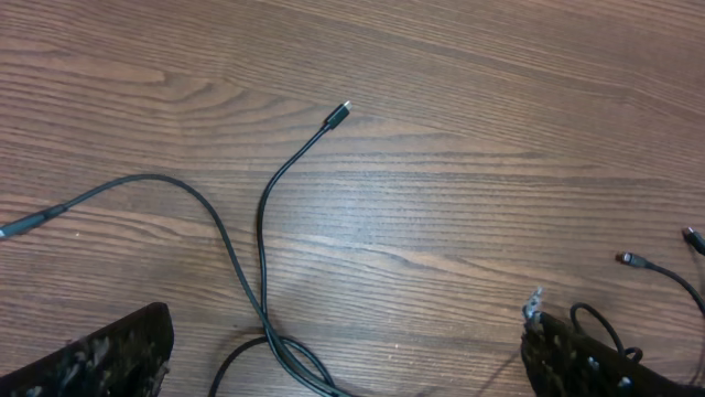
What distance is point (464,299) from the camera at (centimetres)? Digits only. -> 33.2
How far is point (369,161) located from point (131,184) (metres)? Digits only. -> 0.201
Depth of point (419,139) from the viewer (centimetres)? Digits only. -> 34.8
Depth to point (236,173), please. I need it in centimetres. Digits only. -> 30.7
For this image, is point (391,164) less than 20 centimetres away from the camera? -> no
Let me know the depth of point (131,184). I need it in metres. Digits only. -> 0.288
